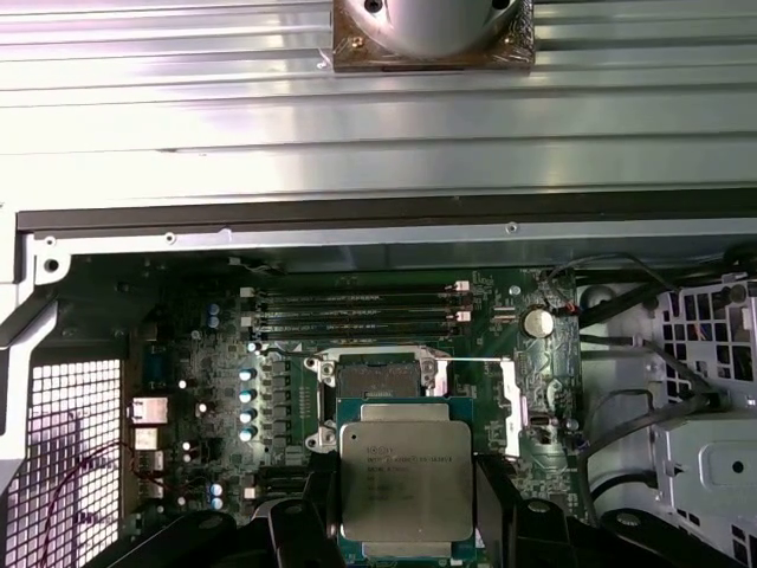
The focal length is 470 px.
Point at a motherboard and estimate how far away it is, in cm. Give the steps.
Location: (408, 373)
Edge pixels: (133, 418), (581, 415)
Apparent size = sqrt((581 - 133)^2 + (418 - 415)^2) = 448 px
Real size: about 30.1 cm
Depth = focal length * real size / apparent size = 470 * 30.1 / 448 = 31.6 cm
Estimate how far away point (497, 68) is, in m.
0.367
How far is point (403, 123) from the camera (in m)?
0.365
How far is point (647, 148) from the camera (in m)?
0.360
